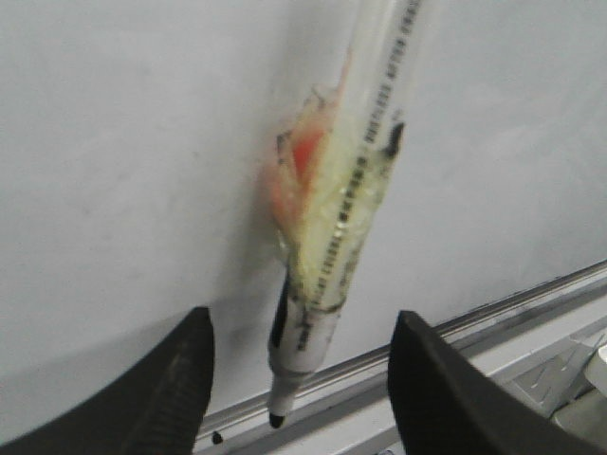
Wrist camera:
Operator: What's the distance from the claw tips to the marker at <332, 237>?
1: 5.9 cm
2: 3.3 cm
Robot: 2
